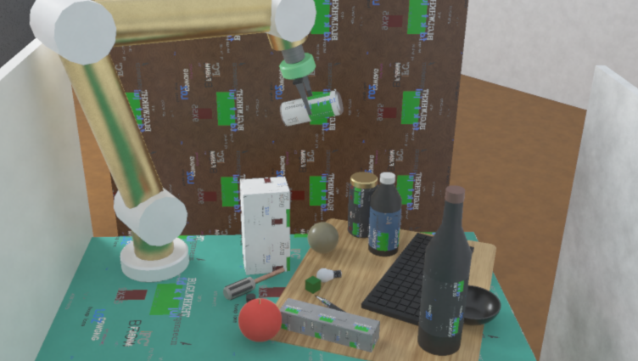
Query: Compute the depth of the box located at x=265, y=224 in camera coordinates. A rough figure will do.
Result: Roughly 1.4 metres
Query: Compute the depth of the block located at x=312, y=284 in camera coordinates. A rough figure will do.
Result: Roughly 1.4 metres
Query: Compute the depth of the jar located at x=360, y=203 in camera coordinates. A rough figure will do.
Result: Roughly 1.5 metres
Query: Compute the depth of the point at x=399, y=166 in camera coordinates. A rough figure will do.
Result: Roughly 1.9 metres
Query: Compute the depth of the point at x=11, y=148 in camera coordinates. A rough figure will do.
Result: Roughly 1.1 metres
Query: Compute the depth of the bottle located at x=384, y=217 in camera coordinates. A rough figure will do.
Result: Roughly 1.5 metres
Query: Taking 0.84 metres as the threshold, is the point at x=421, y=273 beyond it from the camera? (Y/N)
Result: Y
